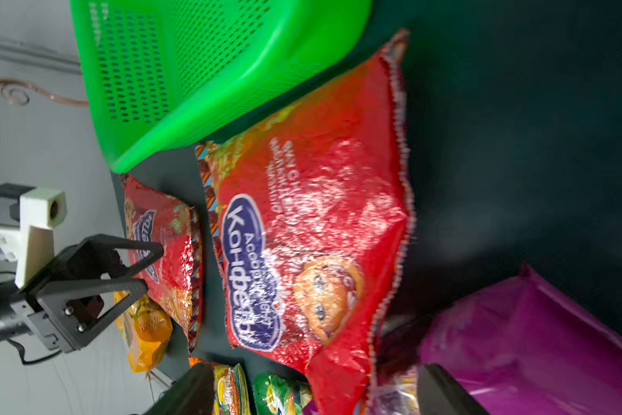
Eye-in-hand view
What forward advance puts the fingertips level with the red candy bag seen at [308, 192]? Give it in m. Around 0.105 m
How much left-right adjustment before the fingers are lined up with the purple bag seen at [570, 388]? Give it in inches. 3.6 in right
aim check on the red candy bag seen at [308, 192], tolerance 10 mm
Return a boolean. False
